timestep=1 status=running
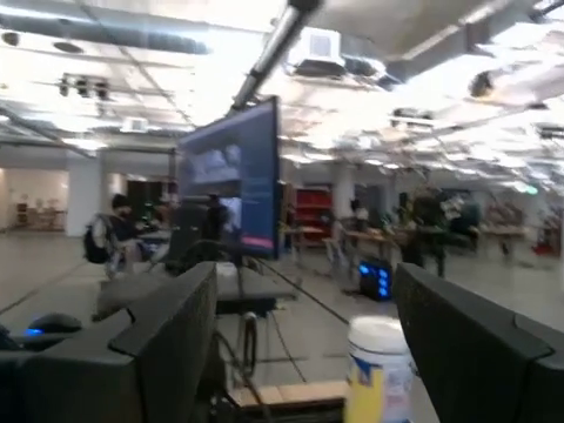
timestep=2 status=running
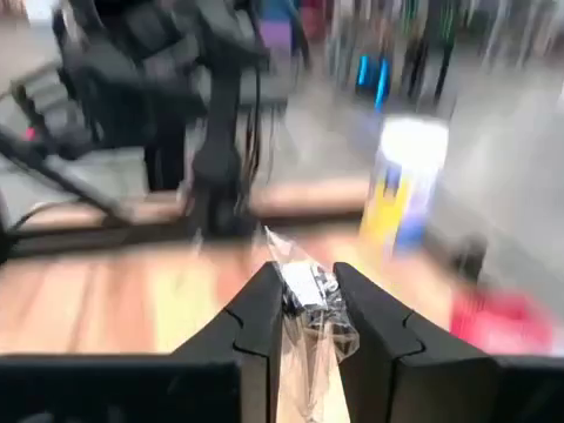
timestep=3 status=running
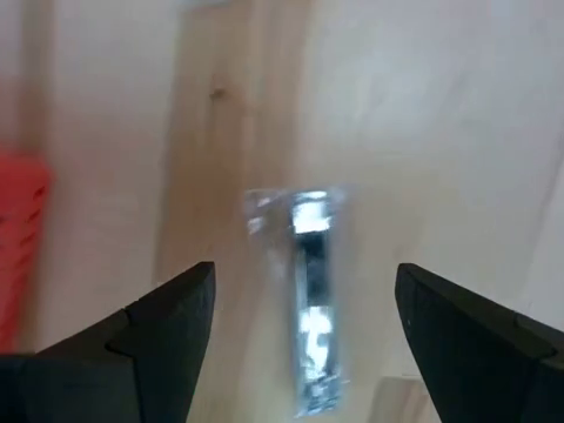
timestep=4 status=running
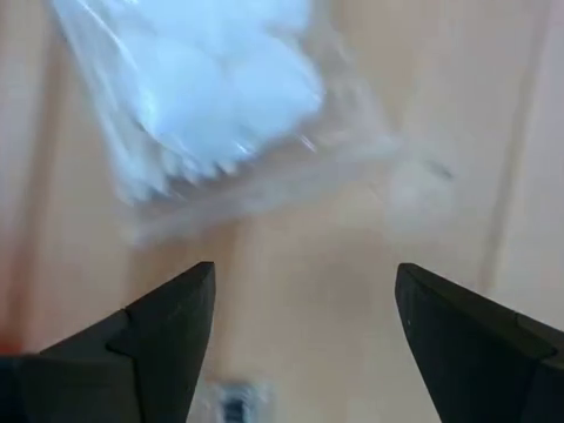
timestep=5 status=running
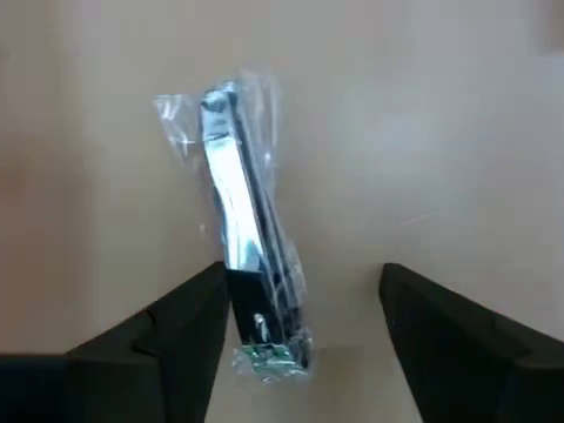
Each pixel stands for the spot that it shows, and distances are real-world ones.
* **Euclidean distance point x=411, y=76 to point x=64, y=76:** 0.1 m
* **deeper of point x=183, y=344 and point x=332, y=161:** Point x=332, y=161
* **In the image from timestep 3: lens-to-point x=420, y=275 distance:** 0.1 m
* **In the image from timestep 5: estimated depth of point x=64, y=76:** 0.1 m
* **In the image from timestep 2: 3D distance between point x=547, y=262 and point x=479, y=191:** 0.9 m
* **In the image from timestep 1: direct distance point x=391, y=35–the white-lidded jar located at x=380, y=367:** 4.1 m
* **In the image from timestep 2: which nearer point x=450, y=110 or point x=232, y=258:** Point x=232, y=258
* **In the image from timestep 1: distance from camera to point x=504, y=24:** 3.4 m
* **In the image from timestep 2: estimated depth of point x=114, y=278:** 0.6 m
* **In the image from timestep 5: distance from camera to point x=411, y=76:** 0.1 m
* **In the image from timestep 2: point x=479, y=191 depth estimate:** 3.2 m
